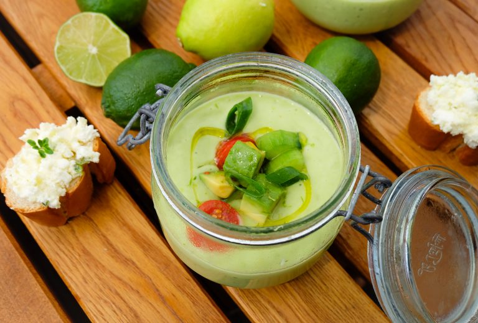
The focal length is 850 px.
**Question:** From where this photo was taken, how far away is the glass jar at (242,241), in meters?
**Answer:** 0.414

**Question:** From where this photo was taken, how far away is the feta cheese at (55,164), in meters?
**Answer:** 0.480

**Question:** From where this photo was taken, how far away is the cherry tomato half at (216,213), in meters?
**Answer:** 0.430

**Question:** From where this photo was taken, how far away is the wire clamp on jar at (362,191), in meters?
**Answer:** 0.441

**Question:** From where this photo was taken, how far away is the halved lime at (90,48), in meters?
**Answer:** 0.545

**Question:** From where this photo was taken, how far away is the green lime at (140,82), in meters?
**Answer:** 0.509

